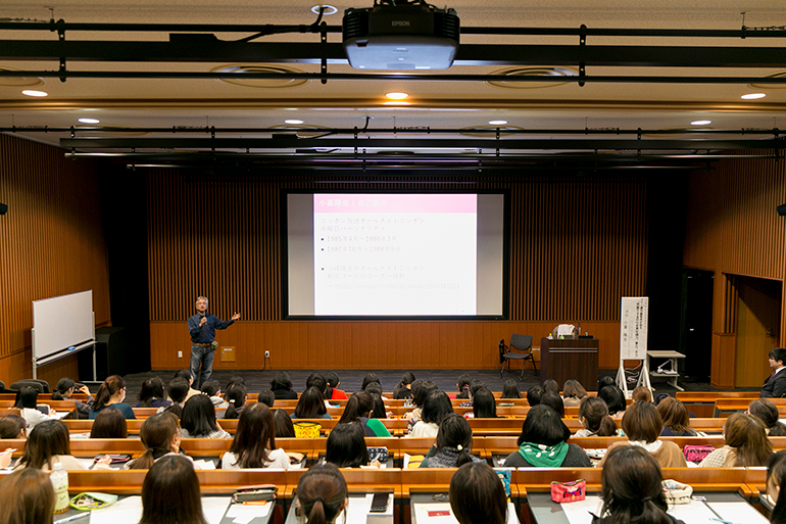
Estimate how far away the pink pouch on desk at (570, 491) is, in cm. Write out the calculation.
Endpoints: (550, 492), (585, 490)
Real size: about 20.2 cm
Apparent size = sqrt((585 - 550)^2 + (492 - 490)^2) = 35 px
Focal length: about 580 px
Depth = focal length * real size / apparent size = 580 * 20.2 / 35 = 334.7 cm
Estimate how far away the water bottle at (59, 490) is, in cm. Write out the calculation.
Endpoints: (57, 461), (63, 512)
Real size: about 28.3 cm
Apparent size = sqrt((63 - 57)^2 + (512 - 461)^2) = 51 px
Depth = focal length * real size / apparent size = 580 * 28.3 / 51 = 321.8 cm
